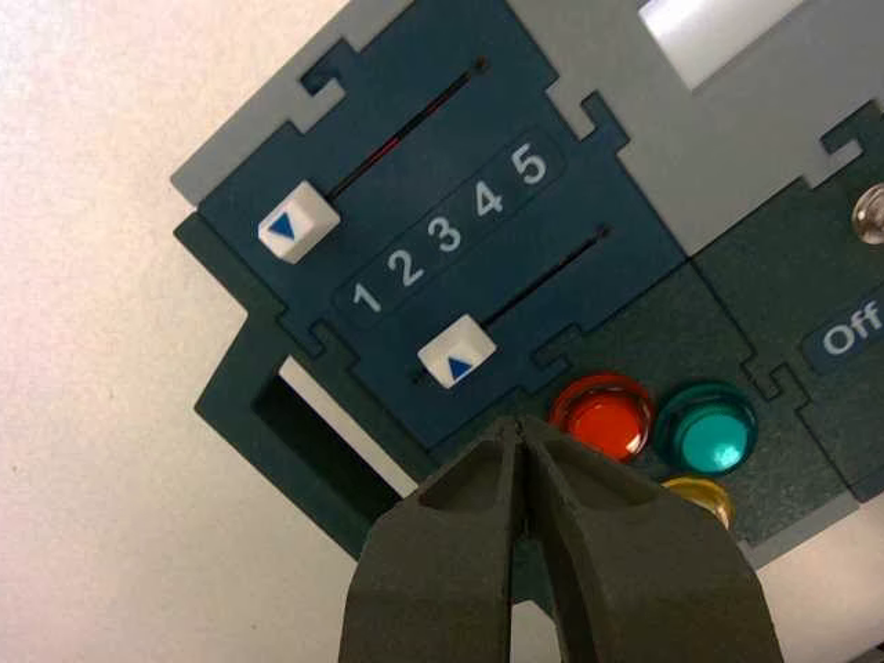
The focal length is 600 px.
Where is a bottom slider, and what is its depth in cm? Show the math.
Position in the image: (456, 352)
Edges: (430, 373), (483, 330)
Size in the image = √((483 − 430)² + (373 − 330)²) = 68 px
Real size ≈ 1.9 cm
Distance from the camera = focal length × real size ÷ size in the image = 600 × 1.9 ÷ 68 = 16.8 cm
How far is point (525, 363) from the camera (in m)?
0.18
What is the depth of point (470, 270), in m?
0.17
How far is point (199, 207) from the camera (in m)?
0.17
